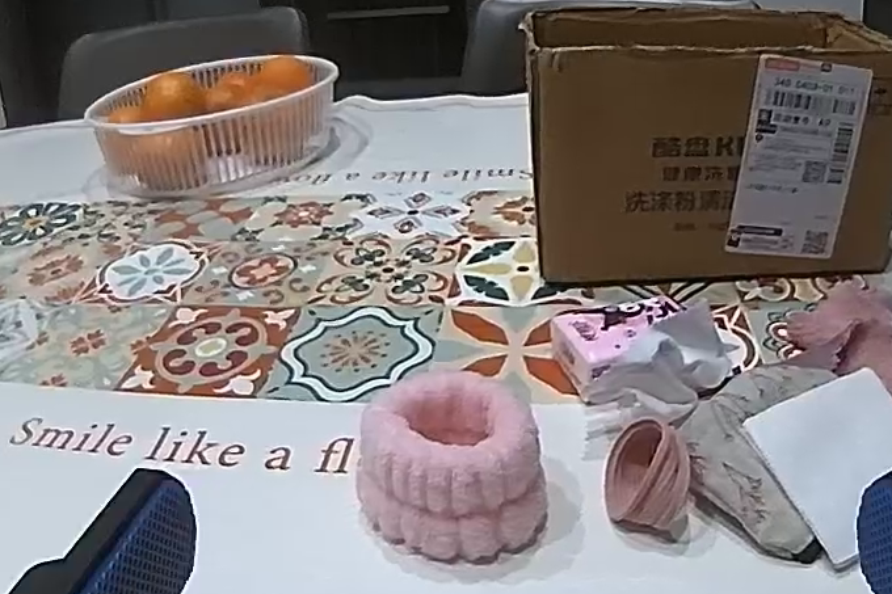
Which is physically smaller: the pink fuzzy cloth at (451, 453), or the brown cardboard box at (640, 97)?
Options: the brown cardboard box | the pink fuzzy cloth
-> the pink fuzzy cloth
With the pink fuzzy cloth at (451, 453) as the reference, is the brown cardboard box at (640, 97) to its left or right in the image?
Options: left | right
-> right
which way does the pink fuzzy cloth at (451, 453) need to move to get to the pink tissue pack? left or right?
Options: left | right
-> right
